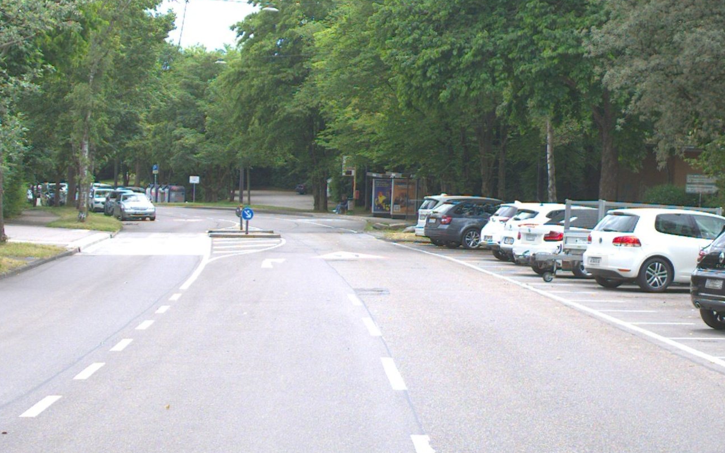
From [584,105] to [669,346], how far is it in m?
42.9

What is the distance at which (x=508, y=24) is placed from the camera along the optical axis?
54.7 m

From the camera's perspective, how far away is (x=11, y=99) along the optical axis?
32456 millimetres

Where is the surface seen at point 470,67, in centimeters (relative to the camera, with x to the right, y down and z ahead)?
(322, -469, 5756)

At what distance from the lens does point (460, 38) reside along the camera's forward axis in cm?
5431

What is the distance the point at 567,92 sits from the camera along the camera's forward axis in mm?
53245

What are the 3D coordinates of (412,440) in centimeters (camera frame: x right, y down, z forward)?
(32, 137, 1243)

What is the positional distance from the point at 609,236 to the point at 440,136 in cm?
4245

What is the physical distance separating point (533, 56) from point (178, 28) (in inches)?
1043

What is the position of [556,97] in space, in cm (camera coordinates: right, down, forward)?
(534, -353, 5334)

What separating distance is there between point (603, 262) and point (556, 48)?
64.3 feet

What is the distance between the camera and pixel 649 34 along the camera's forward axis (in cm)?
4300

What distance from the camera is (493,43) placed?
53.4 m

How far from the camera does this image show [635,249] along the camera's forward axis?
1327 inches

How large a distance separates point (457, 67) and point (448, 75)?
35 centimetres

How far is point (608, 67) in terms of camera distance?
52.3 metres

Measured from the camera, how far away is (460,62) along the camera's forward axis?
178ft
